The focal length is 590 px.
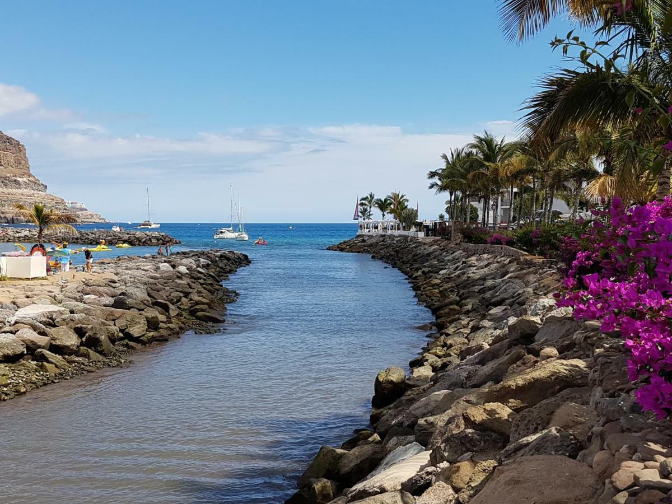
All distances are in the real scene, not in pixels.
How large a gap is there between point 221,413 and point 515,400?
6.39 m

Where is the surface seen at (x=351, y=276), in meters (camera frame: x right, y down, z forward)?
(1.10, 1.72, 41.00)

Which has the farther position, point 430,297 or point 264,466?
point 430,297

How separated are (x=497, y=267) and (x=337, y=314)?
770cm

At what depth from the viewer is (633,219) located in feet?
12.1

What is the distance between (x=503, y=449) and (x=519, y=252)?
22070 mm

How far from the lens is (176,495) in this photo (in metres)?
7.85

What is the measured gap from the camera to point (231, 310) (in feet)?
82.2

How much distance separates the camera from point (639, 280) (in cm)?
511

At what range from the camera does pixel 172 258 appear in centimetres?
3978

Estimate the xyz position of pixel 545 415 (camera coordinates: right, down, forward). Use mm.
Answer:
(1988, 1551, 5641)

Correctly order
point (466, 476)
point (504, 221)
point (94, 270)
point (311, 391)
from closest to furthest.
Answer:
point (466, 476) → point (311, 391) → point (94, 270) → point (504, 221)

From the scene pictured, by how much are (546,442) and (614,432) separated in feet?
1.80

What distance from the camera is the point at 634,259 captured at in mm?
3289

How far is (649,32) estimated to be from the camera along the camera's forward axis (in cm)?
978

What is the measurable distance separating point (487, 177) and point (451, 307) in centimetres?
2764

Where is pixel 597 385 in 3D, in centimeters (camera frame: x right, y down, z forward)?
(260, 132, 591)

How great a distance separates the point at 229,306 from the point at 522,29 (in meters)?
18.6

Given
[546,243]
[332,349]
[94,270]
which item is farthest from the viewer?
[94,270]

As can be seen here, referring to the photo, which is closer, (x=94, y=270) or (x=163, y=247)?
(x=94, y=270)

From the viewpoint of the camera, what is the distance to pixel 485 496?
4.51 m

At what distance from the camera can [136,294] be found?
21.1 meters

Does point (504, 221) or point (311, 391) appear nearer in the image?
point (311, 391)
